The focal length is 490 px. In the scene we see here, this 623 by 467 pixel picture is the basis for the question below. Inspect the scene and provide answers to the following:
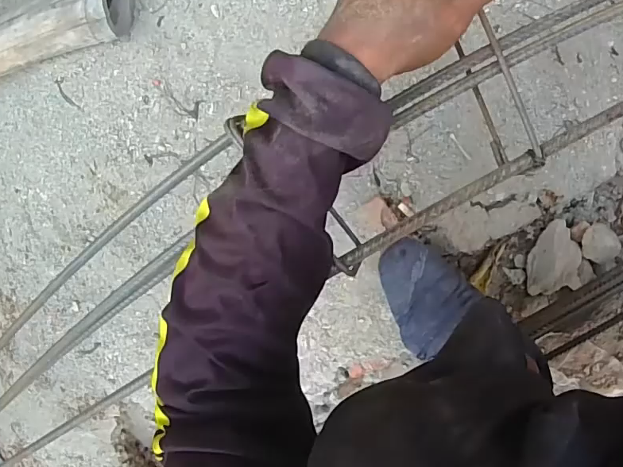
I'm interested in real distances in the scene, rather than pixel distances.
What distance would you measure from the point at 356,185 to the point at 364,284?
0.380 feet

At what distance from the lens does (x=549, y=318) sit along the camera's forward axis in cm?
53.5

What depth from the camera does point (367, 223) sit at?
21.85 inches

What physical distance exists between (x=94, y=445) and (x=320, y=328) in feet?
1.590

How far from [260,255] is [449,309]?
0.337m

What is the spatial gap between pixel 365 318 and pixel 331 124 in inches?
15.13

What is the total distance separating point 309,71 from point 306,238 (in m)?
0.092

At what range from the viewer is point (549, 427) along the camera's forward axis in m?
0.178

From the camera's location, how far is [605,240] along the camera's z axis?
0.548 metres

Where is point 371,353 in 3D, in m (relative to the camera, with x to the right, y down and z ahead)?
(0.071, 0.150, 0.601)

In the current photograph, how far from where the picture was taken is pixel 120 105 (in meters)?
0.567

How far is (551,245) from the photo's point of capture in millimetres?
570

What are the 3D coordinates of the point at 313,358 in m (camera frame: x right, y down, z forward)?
(-0.003, 0.157, 0.612)

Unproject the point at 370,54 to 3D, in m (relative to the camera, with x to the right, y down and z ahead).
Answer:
(0.026, -0.092, 0.241)

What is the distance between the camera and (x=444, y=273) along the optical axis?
539 millimetres

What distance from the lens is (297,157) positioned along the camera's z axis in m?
0.249

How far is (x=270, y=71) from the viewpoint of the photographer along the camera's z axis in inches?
9.94
